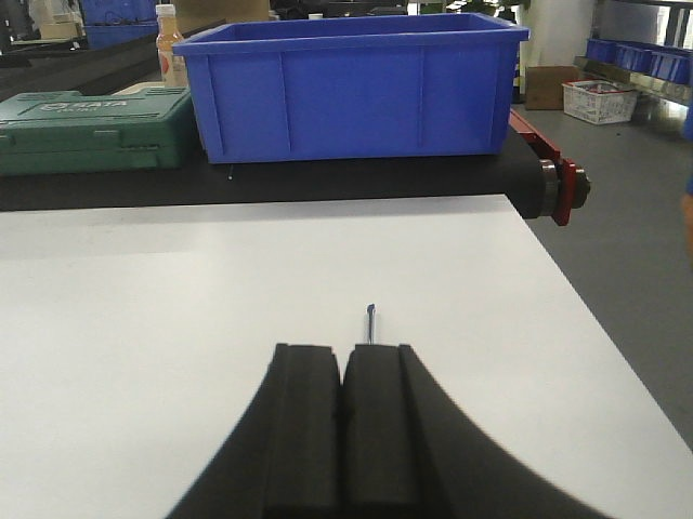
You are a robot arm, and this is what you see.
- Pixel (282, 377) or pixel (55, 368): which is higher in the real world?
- Pixel (282, 377)
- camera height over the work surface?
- 28.8 cm
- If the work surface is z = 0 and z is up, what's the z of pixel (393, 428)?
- 22.0 cm
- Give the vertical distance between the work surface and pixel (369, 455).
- 22.1 cm
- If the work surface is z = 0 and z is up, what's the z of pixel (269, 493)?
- 22.6 cm
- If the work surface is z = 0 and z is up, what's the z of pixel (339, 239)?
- 0.0 cm
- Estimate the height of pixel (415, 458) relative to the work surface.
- 22.1 cm
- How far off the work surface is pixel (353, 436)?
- 22.1 cm
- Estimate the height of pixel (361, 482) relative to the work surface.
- 22.2 cm
